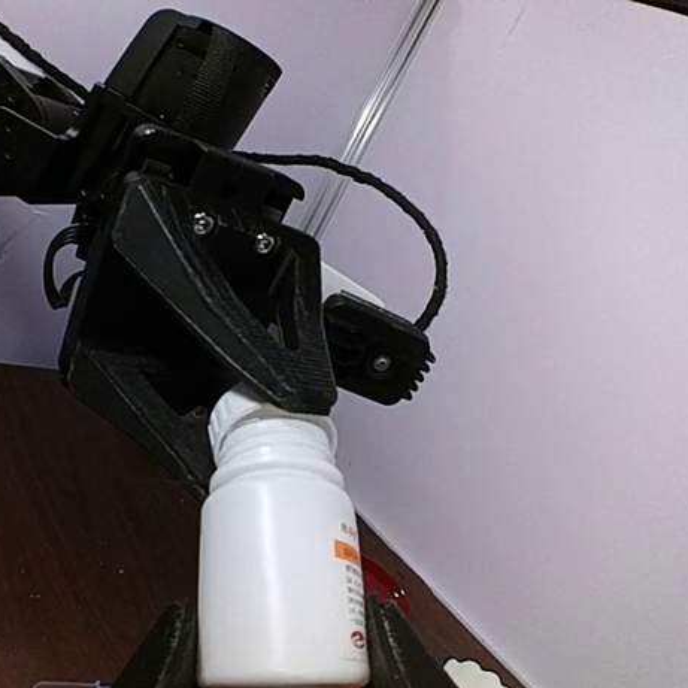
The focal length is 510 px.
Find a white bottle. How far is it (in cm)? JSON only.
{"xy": [282, 627], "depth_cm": 7.7}
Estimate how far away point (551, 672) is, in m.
0.519
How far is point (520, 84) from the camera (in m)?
0.660
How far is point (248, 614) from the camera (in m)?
0.079
